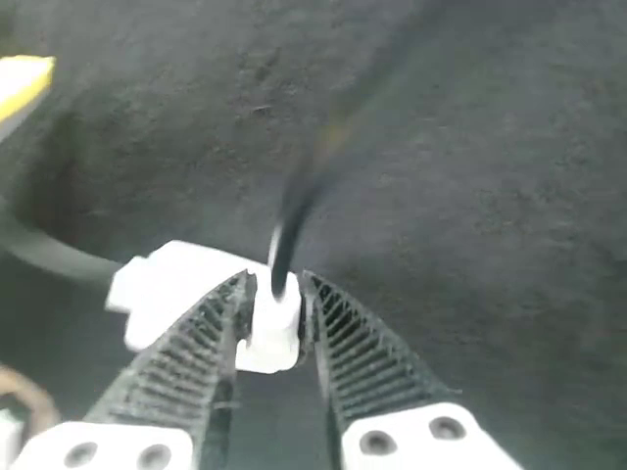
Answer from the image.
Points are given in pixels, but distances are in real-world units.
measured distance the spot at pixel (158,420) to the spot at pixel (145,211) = 8.3 centimetres
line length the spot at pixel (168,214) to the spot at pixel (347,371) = 8.5 centimetres
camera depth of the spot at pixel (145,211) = 14.8 centimetres
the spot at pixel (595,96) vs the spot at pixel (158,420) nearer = the spot at pixel (158,420)
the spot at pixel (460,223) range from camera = 14.2 centimetres
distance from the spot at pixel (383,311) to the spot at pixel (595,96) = 9.2 centimetres
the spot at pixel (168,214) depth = 14.7 centimetres
